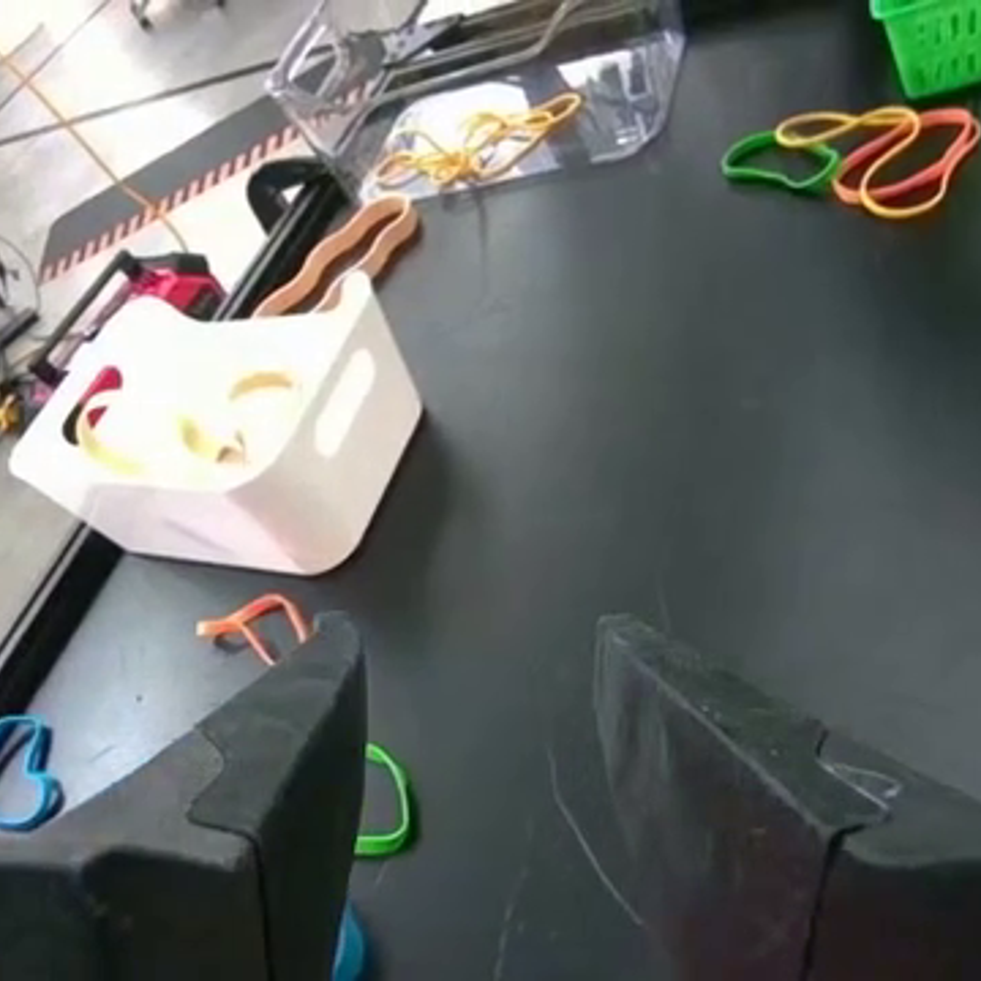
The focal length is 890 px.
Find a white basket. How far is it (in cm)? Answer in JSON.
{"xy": [271, 513], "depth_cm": 39.3}
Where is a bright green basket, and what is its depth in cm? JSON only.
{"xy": [968, 42], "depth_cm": 42.5}
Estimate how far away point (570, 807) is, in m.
0.31
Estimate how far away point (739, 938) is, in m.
0.07
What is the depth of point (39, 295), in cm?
310.0
